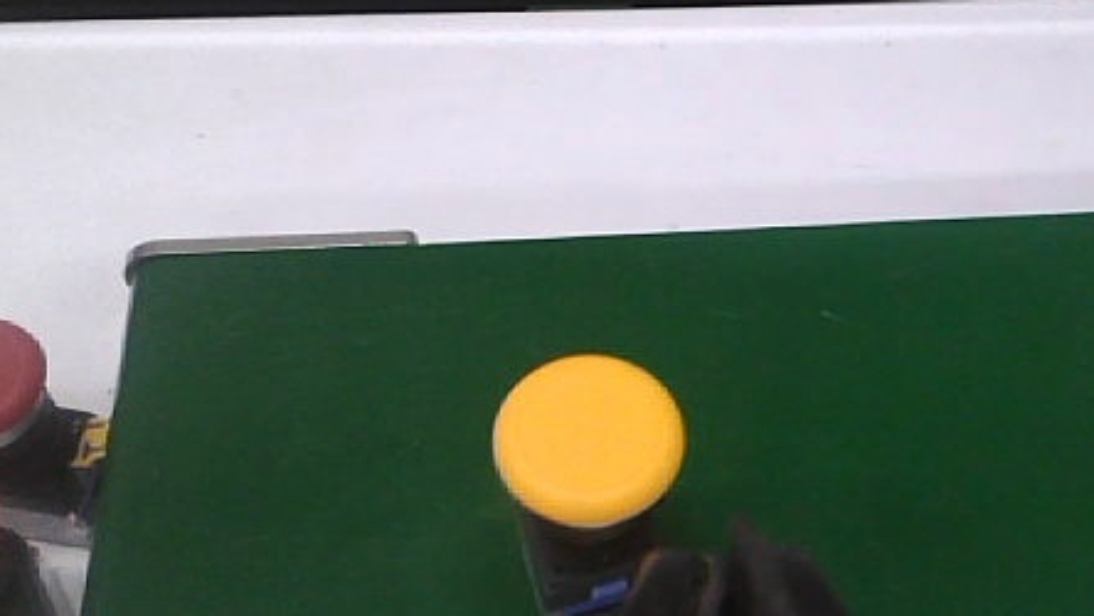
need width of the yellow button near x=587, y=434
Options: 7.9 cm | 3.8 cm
3.8 cm

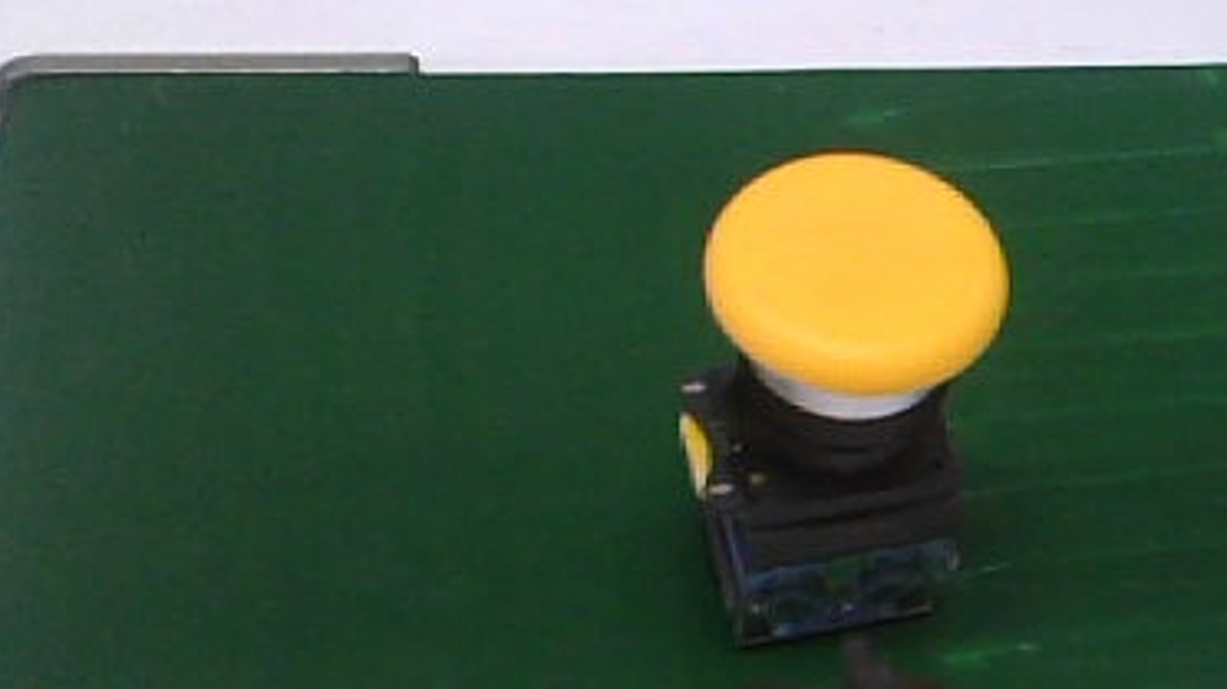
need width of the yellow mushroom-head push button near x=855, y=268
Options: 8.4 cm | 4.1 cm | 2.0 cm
4.1 cm

